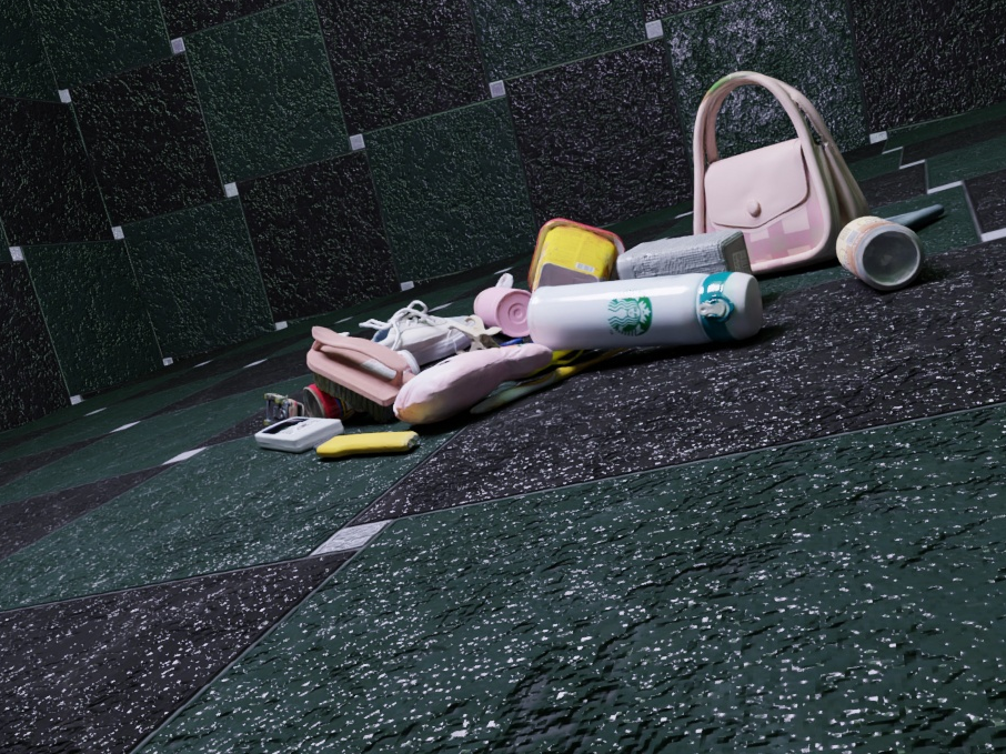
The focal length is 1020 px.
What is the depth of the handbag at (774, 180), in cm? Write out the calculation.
Opposite edges: (761, 73), (761, 274)
Physical span across the view ≈ 23.2 cm
Span in pixels = 274 − 73 = 201 px
Depth = focal length × physical span / span in pixels = 1020 × 23.2 / 201 = 117.7 cm
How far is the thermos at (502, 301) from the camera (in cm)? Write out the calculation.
Opposite edges: (507, 273), (507, 336)
Physical span across the view ≈ 9.1 cm
Span in pixels = 336 − 273 = 63 px
Depth = focal length × physical span / span in pixels = 1020 × 9.1 / 63 = 147.3 cm
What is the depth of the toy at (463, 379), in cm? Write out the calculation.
Opposite edges: (397, 418), (539, 344)
Physical span across the view ≈ 15.6 cm
Span in pixels = √((539 − 397)² + (418 − 344)²) = 160 px
Depth = focal length × physical span / span in pixels = 1020 × 15.6 / 160 = 99.5 cm
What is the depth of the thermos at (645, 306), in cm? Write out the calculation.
Opposite edges: (527, 320), (762, 305)
Physical span across the view ≈ 22.1 cm
Span in pixels = √((762 − 527)² + (320 − 305)²) = 235 px
Depth = focal length × physical span / span in pixels = 1020 × 22.1 / 235 = 95.9 cm
